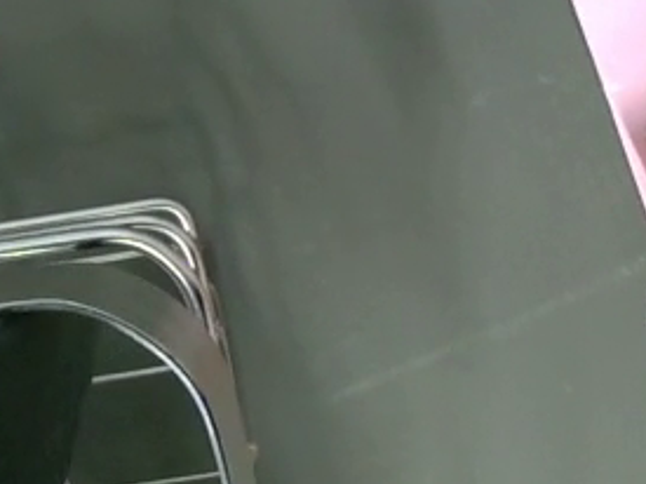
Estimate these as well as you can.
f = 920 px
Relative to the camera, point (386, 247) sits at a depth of 24 cm.
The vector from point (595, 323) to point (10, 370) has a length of 17 cm.
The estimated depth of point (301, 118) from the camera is 23 cm.
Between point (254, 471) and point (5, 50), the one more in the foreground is point (5, 50).
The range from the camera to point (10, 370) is 12 cm.
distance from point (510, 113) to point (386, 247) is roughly 5 cm
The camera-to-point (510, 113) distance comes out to 22 cm.
